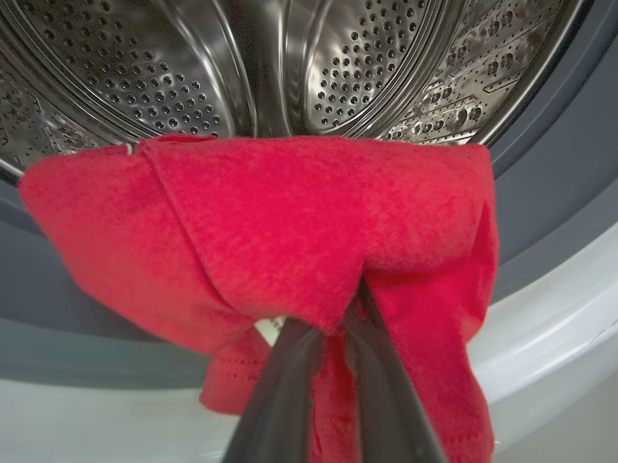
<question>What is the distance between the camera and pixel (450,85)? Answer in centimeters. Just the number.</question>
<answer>34.8</answer>
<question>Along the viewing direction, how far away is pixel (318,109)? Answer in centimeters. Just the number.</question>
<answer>41.5</answer>
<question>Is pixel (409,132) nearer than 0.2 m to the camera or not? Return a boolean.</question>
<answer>False</answer>
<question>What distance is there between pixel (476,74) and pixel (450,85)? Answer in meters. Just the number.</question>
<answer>0.035</answer>
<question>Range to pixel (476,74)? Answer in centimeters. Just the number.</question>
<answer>31.6</answer>
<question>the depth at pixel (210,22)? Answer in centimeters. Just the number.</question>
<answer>32.7</answer>
